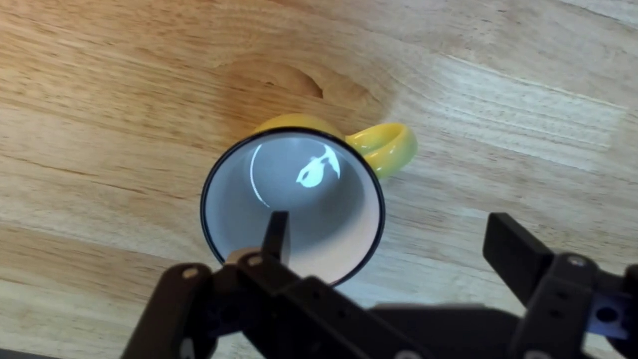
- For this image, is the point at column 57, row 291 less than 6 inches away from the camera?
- no
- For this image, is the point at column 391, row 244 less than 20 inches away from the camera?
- yes
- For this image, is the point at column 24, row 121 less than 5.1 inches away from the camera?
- no
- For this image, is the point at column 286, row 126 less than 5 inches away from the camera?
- no
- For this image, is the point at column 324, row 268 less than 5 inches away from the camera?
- no
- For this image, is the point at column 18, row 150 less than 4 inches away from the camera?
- no
